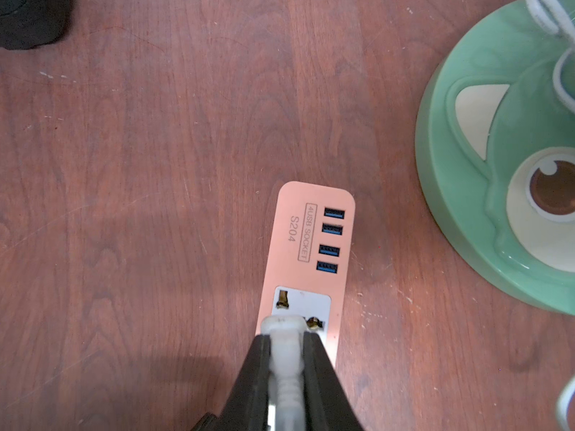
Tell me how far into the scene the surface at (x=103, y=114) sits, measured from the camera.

207 mm.

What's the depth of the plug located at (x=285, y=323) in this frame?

88 mm.

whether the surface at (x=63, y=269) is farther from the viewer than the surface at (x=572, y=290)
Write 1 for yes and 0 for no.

1

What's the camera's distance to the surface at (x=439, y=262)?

179 mm.

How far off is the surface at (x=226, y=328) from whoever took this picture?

179 mm.

